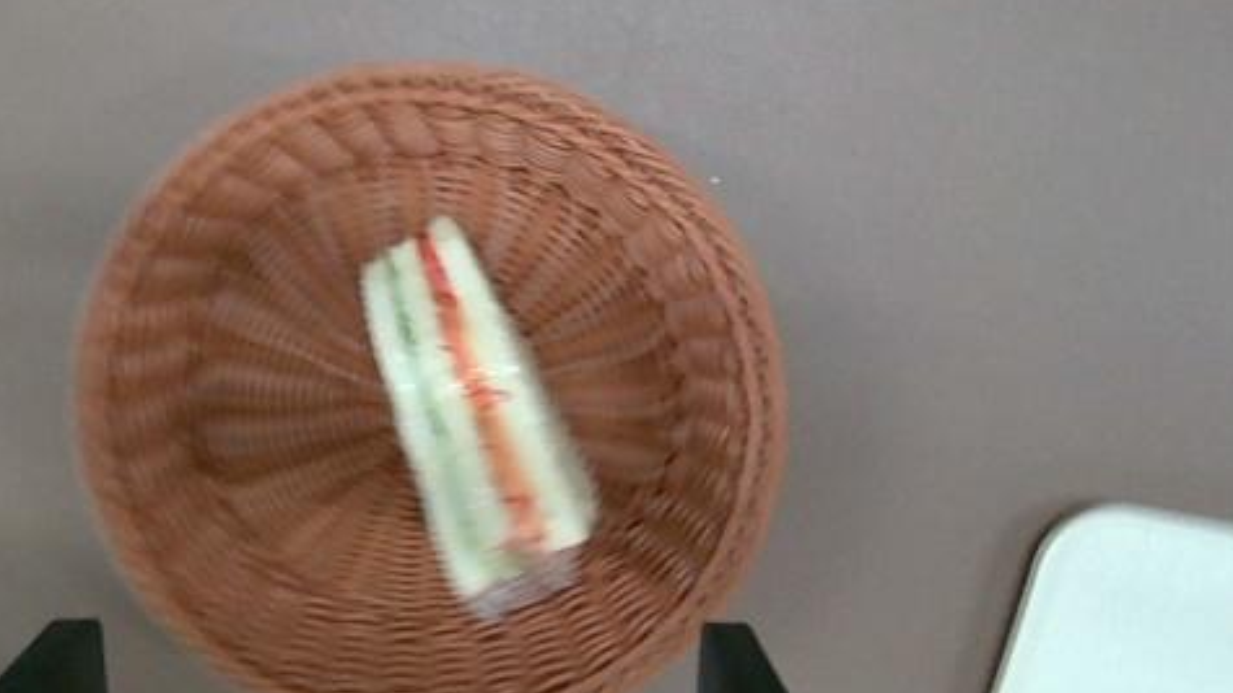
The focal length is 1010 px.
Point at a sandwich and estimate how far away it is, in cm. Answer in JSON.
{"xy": [478, 419], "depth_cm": 36.8}
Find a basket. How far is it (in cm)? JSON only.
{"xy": [206, 460], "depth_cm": 46.5}
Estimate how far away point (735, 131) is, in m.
0.44
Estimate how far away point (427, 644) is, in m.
0.47
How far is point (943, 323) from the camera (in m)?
0.46
